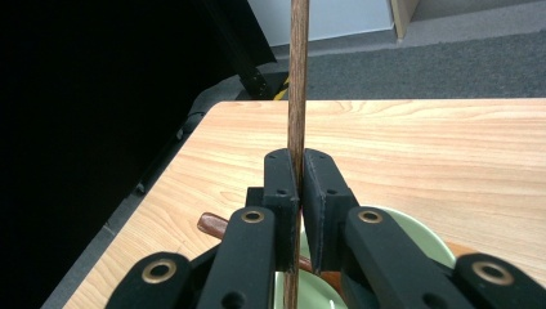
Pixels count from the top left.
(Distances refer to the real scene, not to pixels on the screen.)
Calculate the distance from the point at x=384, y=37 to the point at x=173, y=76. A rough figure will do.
approx. 1097 mm
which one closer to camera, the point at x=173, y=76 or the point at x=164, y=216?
the point at x=164, y=216
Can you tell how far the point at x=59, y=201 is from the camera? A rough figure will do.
approx. 1139 mm
